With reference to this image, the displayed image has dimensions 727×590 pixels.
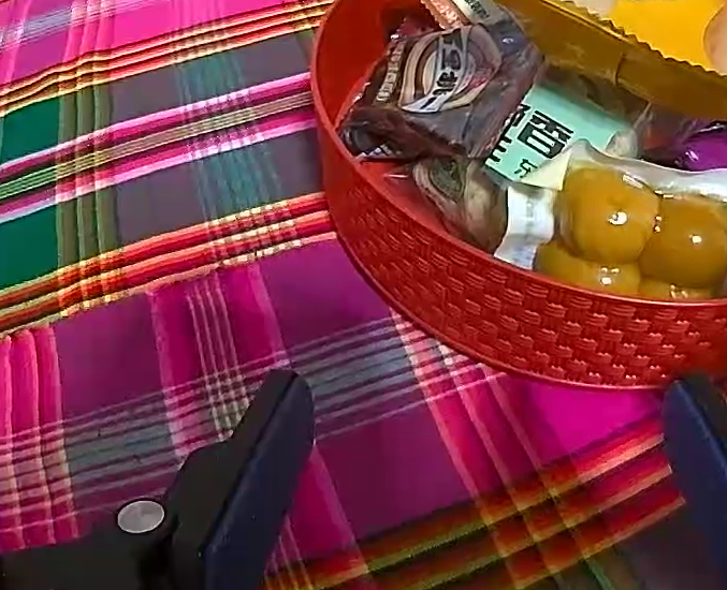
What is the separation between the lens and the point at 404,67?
220 millimetres

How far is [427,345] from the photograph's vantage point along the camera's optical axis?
21.0 cm

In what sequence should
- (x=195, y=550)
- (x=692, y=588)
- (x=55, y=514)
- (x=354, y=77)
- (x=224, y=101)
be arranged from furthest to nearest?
(x=224, y=101) > (x=354, y=77) > (x=55, y=514) > (x=692, y=588) > (x=195, y=550)

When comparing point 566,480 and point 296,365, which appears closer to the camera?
point 566,480

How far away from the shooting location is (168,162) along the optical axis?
0.266 m

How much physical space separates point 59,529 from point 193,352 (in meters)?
0.074

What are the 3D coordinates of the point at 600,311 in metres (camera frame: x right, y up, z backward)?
(0.059, -0.005, -0.157)

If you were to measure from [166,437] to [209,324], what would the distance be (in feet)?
0.138

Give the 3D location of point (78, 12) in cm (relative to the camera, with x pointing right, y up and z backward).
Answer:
(-17.8, 16.1, -34.6)

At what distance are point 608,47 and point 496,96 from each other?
0.045 meters

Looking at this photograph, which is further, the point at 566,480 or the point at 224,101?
the point at 224,101

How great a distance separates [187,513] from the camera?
0.081 m

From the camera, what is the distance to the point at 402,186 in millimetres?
221

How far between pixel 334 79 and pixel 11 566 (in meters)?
0.204

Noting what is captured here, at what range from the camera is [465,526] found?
0.576ft

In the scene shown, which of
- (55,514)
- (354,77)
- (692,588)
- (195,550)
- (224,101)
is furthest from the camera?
(224,101)

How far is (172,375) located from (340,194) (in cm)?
8.1

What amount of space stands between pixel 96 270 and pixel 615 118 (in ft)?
0.617

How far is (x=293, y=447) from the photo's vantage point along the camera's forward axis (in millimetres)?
106

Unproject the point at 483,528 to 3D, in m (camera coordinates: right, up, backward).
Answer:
(0.031, -0.066, -0.175)

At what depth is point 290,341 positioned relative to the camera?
0.702 feet

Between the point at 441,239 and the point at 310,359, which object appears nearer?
the point at 441,239

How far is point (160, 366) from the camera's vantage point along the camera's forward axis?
0.211m
